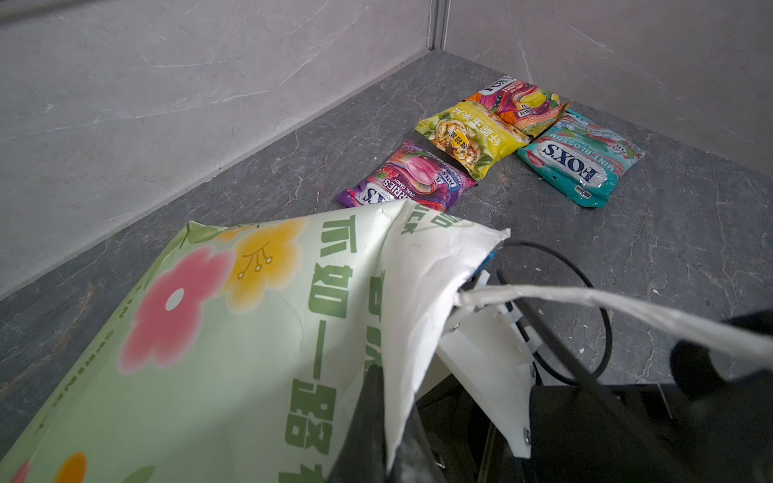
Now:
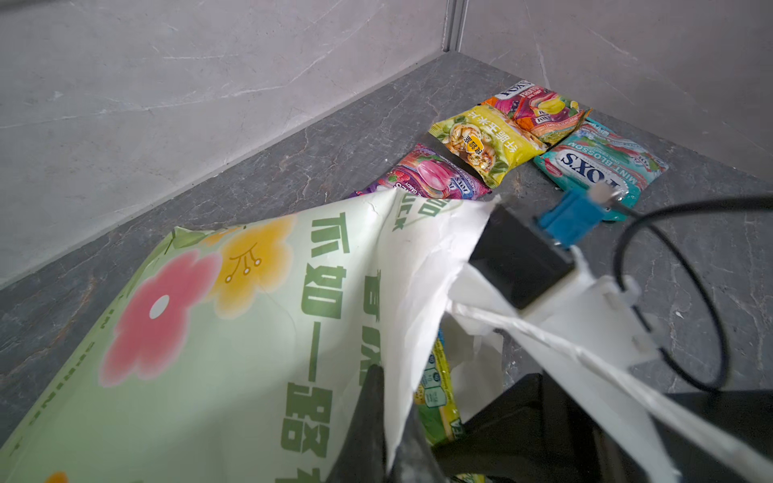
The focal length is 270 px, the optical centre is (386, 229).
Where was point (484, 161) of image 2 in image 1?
[470, 155]
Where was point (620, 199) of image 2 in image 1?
[599, 186]
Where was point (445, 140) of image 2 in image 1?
[431, 137]
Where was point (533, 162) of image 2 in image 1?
[517, 154]
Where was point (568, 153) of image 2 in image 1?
[549, 144]
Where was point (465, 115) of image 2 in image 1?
[450, 111]
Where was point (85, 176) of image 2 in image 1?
[80, 185]
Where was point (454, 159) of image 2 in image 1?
[441, 154]
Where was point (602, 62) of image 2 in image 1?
[581, 56]
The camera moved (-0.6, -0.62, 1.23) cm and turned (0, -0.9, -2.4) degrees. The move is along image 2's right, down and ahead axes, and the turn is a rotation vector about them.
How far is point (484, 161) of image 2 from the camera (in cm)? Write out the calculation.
Match in image 1: (470, 155)
Lens distortion: small
With the camera's turn undone = (470, 155) rotated by (0, 0.9, 2.4) degrees = (478, 158)
Parallax in x = 478 - 484 = -6 px, too small to triangulate
Depth by eye ~ 38.5 cm
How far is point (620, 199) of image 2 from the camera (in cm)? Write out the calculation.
Match in image 1: (599, 186)
Lens distortion: small
With the camera's turn undone = (599, 186) rotated by (0, 0.9, 2.4) degrees = (608, 195)
Parallax in x = 608 - 620 = -12 px
Pixels from centre = 608 - 386 = 222 px
Depth = (focal length * move right - pixels from centre * move ahead) / parallax = (270 * (-0.6) - 222 * 1.23) / (-12) = (-162 - 273.06) / (-12) = -435.06 / (-12) = 36.3 cm
